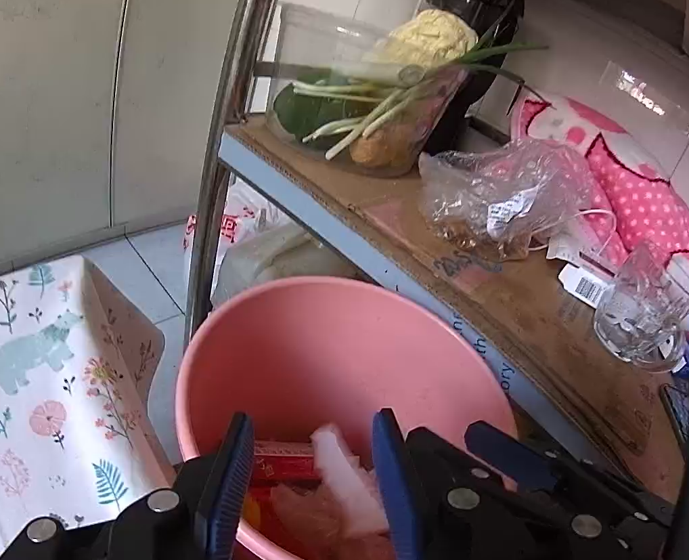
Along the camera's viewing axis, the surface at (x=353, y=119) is four hundred one millimetres out.
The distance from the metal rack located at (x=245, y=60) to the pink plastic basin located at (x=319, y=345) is three hundred thirty-three millimetres.
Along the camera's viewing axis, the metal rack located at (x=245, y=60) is four hundred twenty-six millimetres out.
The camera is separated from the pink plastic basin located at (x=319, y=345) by three hundred forty-two millimetres.
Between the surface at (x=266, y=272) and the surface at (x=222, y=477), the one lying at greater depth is the surface at (x=266, y=272).
